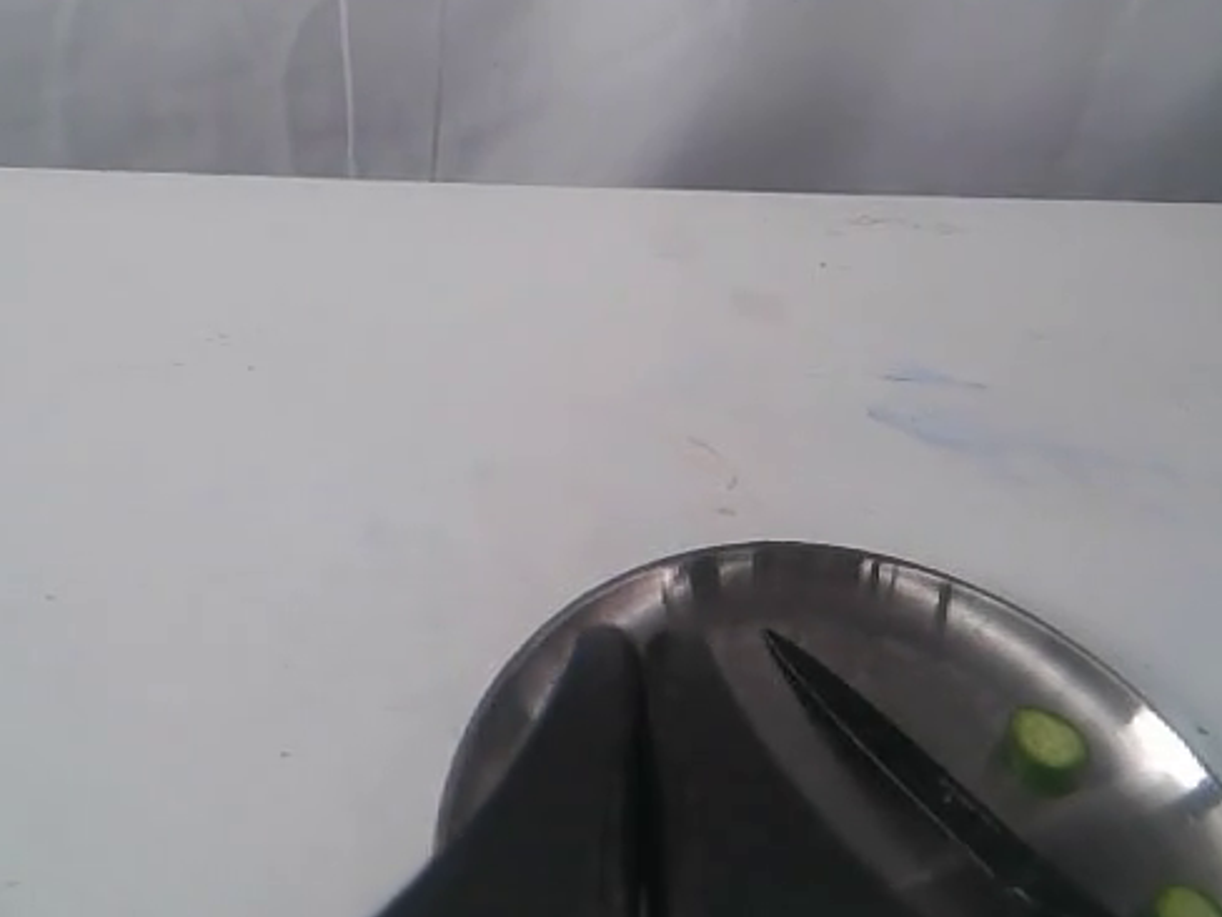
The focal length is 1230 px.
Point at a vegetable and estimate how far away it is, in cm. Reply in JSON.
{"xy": [1047, 755], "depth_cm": 41.6}
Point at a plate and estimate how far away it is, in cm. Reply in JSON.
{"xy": [947, 657], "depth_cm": 46.0}
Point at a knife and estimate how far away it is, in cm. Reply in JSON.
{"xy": [905, 762], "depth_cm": 42.2}
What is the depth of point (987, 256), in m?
0.711
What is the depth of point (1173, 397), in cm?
61.7
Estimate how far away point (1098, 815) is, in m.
0.407
